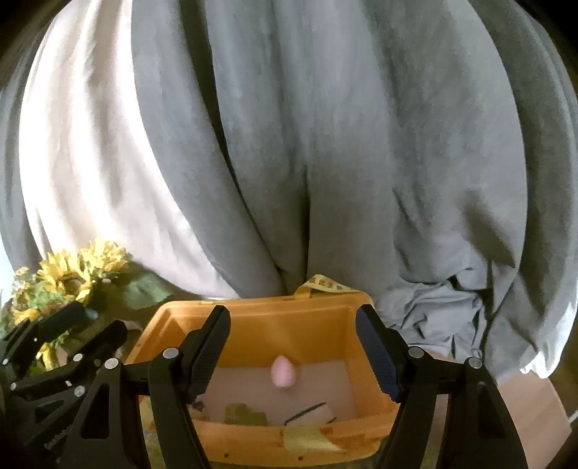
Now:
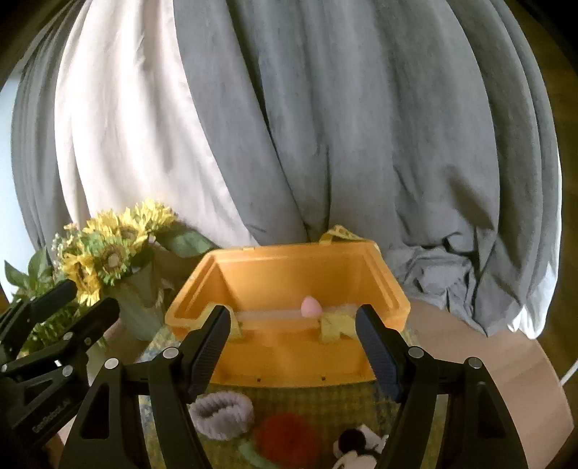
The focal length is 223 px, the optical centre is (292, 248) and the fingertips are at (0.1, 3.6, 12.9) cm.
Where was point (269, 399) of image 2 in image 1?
out of view
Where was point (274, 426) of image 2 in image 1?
out of view
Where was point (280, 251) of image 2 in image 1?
[244, 308]
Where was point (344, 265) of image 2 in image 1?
[326, 322]
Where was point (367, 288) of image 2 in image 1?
[354, 349]
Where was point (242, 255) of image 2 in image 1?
[200, 310]
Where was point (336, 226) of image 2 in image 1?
[315, 276]
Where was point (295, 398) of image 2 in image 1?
out of view
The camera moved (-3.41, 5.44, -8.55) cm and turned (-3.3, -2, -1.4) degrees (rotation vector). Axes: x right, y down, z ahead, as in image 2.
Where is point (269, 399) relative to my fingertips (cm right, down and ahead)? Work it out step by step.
In image 1: out of view, so can't triangulate
Estimated depth ≈ 26.0 cm
Right of the camera ≈ -3.3 cm
Down from the camera ≈ 21.4 cm
Offset = (right, down, depth) − fingertips = (-3.3, 21.4, 26.0) − (0.1, 3.6, 12.9) = (-3.4, 17.8, 13.1) cm
If I closed now, would that point be between the fingertips? no
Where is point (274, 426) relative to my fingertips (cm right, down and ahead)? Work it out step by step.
In image 1: out of view, so can't triangulate
Estimated depth ≈ 17.8 cm
Right of the camera ≈ -2.0 cm
Down from the camera ≈ 18.8 cm
Offset = (right, down, depth) − fingertips = (-2.0, 18.8, 17.8) − (0.1, 3.6, 12.9) = (-2.1, 15.2, 4.9) cm
If I closed now, would that point be between the fingertips? no
